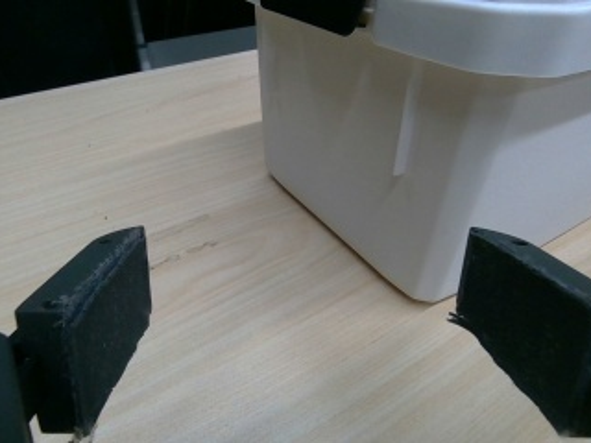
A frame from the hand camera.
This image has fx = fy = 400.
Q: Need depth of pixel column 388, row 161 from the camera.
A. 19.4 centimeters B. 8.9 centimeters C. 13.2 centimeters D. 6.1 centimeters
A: A. 19.4 centimeters
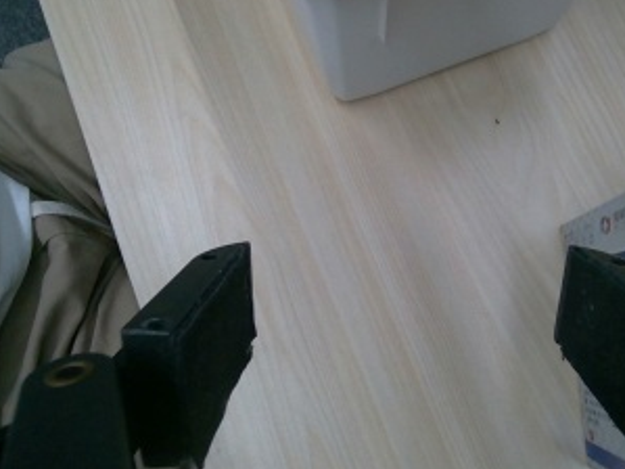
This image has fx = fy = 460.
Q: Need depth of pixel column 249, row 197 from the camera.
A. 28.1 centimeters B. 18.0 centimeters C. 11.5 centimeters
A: A. 28.1 centimeters
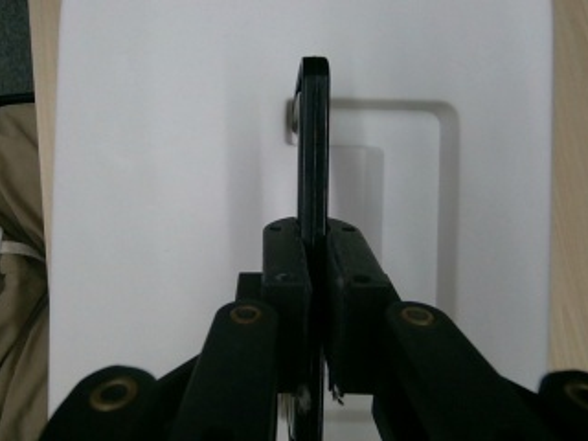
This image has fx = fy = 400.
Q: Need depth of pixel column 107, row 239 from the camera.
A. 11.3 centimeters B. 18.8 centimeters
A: B. 18.8 centimeters
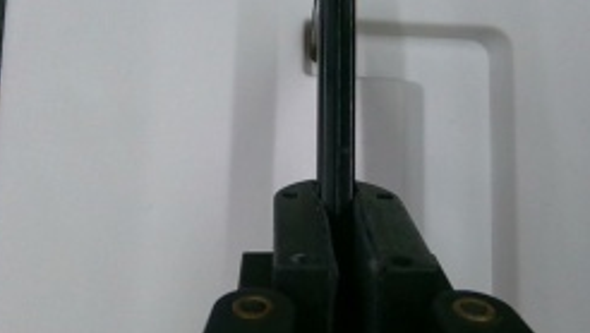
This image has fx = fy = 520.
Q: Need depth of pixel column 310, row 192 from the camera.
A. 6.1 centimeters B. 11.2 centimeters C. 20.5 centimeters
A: B. 11.2 centimeters
